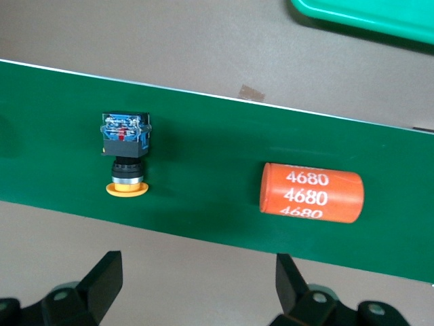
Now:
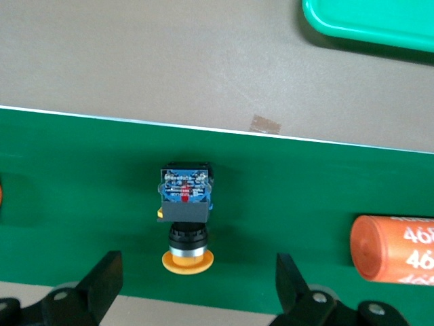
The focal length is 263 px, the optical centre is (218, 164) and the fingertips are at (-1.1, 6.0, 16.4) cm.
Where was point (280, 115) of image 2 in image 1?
[265, 86]
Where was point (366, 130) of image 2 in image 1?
[340, 103]
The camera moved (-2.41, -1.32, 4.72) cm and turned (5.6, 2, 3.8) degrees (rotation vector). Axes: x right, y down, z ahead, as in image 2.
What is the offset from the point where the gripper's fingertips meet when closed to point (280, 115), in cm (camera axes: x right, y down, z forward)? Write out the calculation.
In image 1: (265, 86)
Lens distortion: small
With the camera's turn undone = (265, 86) rotated by (-5.6, -2, -3.8) degrees = (250, 111)
Disparity in x = 250 - 280 = -30 px
Pixels from centre = 250 - 218 = 32 px
Depth = (focal length * move right - pixels from centre * move ahead) / disparity = (263 * (-2.41) - 32 * 4.72) / (-30) = (-633.83 - 151.04) / (-30) = -784.87 / (-30) = 26.2 cm
Right of the camera = (x - centre x) * depth / focal length = (280 - 218) * 26.2 / 263 = 6.2 cm
Down from the camera = (y - centre y) * depth / focal length = (115 - 164) * 26.2 / 263 = -4.9 cm
From the fingertips = (right, down, depth) - fingertips = (6.2, -4.9, 26.2) - (-1.1, 6.0, 16.4) = (7.3, -10.9, 9.8) cm
Would the fingertips close on that exact spot? no
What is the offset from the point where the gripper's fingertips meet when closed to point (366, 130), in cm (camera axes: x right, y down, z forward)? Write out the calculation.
In image 1: (340, 103)
Lens distortion: small
With the camera's turn undone = (340, 103) rotated by (-5.6, -2, -3.8) degrees = (324, 123)
Disparity in x = 324 - 366 = -42 px
Pixels from centre = 324 - 218 = 106 px
Depth = (focal length * move right - pixels from centre * move ahead) / disparity = (263 * (-2.41) - 106 * 4.72) / (-42) = (-633.83 - 500.32) / (-42) = -1134.15 / (-42) = 27.0 cm
Right of the camera = (x - centre x) * depth / focal length = (366 - 218) * 27.0 / 263 = 15.2 cm
Down from the camera = (y - centre y) * depth / focal length = (130 - 164) * 27.0 / 263 = -3.5 cm
From the fingertips = (right, down, depth) - fingertips = (15.2, -3.5, 27.0) - (-1.1, 6.0, 16.4) = (16.3, -9.5, 10.6) cm
Would the fingertips close on that exact spot? no
